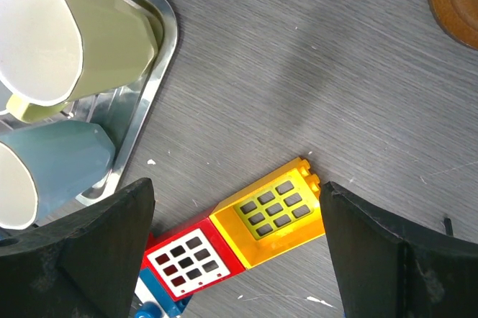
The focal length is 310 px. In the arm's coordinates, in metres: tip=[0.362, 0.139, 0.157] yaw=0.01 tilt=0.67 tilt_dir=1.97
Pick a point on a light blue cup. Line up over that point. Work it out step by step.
Light blue cup: at (31, 166)
Where the gripper would land: (284, 130)
Offset right in the image: about -0.184 m
Offset up in the image: about -0.021 m
Image right, in the arm's axes = (cos(yaw), sin(yaw)) = (cos(0.01), sin(0.01)) = (1.000, 0.010)
Image up, in the arm's axes = (-sin(yaw), cos(yaw)) = (-0.010, 1.000)
Move = offset right * image right + offset up * image up = -0.184 * (1.000, 0.010) + (-0.021) * (-0.010, 1.000) = (-0.184, -0.023) m
New position = tip + move = (0.362, 0.139) + (-0.184, -0.023) = (0.178, 0.116) m
Length of the move = sqrt((-0.184)^2 + (-0.023)^2) = 0.185 m
Lined up to begin with (within 0.02 m)? 0.185 >= 0.02, so no
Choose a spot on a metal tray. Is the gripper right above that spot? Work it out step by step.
Metal tray: at (117, 108)
Where the gripper would land: (284, 130)
Offset right in the image: about -0.180 m
Offset up in the image: about 0.012 m
Image right, in the arm's axes = (cos(yaw), sin(yaw)) = (cos(0.01), sin(0.01)) = (1.000, 0.010)
Image up, in the arm's axes = (-sin(yaw), cos(yaw)) = (-0.010, 1.000)
Move = offset right * image right + offset up * image up = -0.180 * (1.000, 0.010) + 0.012 * (-0.010, 1.000) = (-0.180, 0.010) m
New position = tip + move = (0.362, 0.139) + (-0.180, 0.010) = (0.182, 0.149) m
Length of the move = sqrt((-0.180)^2 + 0.010^2) = 0.180 m
Lined up (within 0.02 m)? 0.180 >= 0.02, so no
